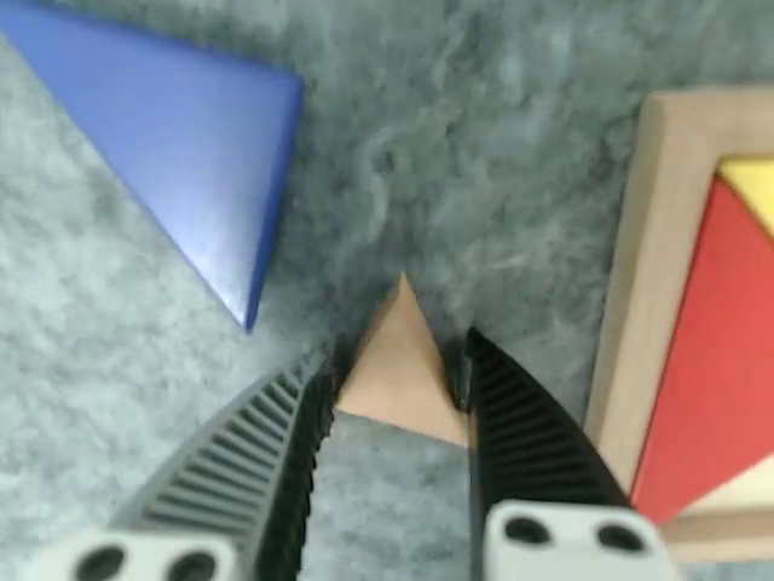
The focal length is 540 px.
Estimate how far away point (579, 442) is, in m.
0.091
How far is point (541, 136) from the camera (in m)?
0.092
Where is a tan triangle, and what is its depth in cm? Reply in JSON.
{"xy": [396, 381], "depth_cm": 10.7}
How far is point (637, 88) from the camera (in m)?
0.088
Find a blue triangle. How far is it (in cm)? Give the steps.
Location: (191, 124)
Endpoints: (115, 172), (250, 60)
Apparent span = √((250 − 115)² + (172 − 60)²) = 175 px
True span ≈ 2.8 cm
Distance from the camera = focal length × true span / apparent span = 540 × 2.8 / 175 = 8.6 cm
